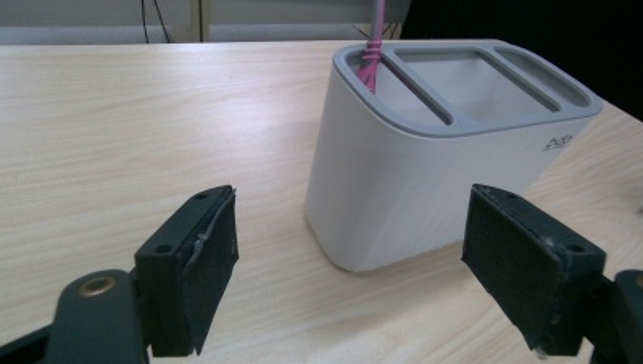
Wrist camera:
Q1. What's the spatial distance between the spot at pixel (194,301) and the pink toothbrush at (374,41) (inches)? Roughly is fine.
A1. Roughly 6 inches in a straight line.

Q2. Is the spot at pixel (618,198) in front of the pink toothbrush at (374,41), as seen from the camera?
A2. No

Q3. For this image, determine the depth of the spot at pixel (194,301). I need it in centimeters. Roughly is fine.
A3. Looks like 7 centimeters.

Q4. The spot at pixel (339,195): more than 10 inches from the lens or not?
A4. No

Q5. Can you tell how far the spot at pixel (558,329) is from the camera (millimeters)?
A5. 70 millimeters, roughly.

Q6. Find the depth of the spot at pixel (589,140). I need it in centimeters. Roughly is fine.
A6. Its depth is about 41 centimeters.

